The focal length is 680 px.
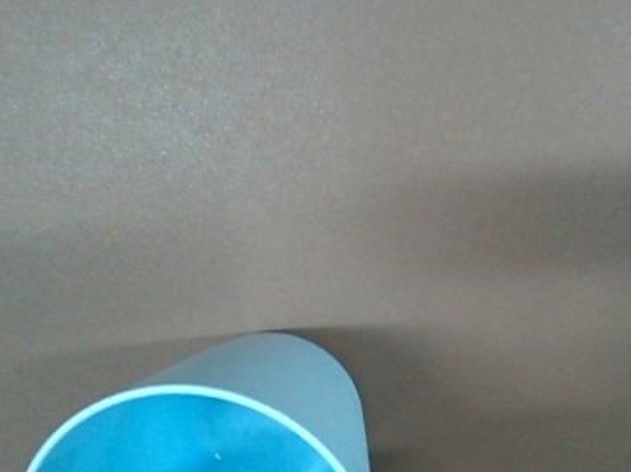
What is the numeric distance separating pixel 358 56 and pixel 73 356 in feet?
0.431

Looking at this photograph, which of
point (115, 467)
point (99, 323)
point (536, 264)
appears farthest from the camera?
point (99, 323)

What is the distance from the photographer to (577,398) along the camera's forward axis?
205mm

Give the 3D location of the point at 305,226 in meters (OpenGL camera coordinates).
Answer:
(-0.003, 0.003, -0.212)

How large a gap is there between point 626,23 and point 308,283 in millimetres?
122

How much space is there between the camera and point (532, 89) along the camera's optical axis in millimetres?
197

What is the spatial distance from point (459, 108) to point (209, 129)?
0.075m

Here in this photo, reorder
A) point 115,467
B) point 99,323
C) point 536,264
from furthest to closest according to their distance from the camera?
point 99,323 → point 536,264 → point 115,467

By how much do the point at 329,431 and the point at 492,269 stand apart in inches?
3.43

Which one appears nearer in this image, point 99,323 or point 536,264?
point 536,264

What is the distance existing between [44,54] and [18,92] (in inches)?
0.56

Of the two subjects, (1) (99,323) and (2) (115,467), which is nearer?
(2) (115,467)

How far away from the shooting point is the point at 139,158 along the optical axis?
0.712 feet

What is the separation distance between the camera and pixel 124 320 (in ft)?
0.734

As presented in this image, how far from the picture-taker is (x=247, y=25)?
0.681ft

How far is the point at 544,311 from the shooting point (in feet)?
0.668

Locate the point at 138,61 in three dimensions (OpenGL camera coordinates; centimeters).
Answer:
(-5.1, 5.1, -21.4)

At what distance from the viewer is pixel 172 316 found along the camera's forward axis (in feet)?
0.726

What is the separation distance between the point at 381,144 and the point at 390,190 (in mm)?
14

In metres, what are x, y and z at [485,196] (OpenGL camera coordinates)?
(0.052, 0.012, -0.203)

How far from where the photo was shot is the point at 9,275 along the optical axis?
8.95 inches

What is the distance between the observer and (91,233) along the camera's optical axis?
222 mm
